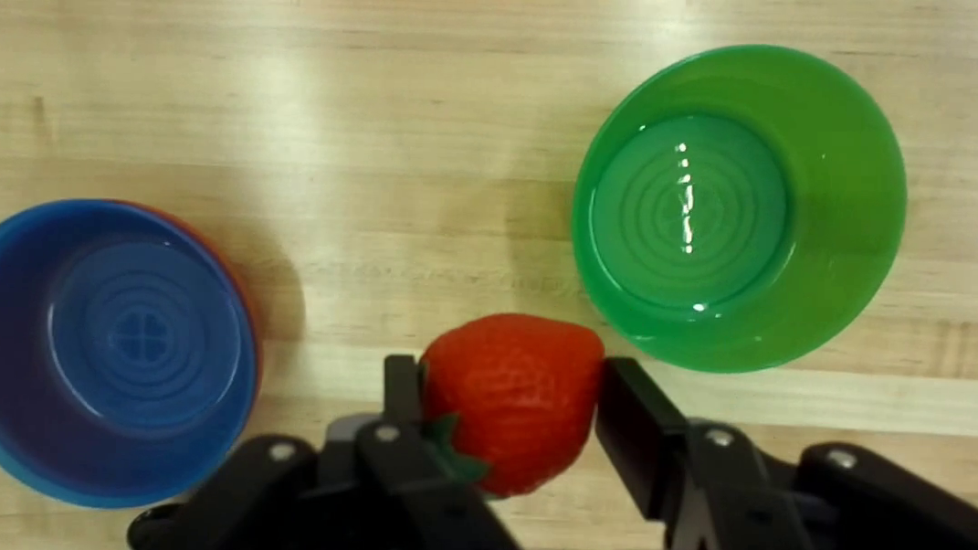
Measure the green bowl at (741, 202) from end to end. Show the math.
Real span ~ 12.1 cm
Edge pixels: (739, 47), (739, 371)
Span in the image = 371 - 47 = 324 px
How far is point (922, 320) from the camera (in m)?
0.298
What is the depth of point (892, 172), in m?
0.241
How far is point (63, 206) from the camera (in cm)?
24.6
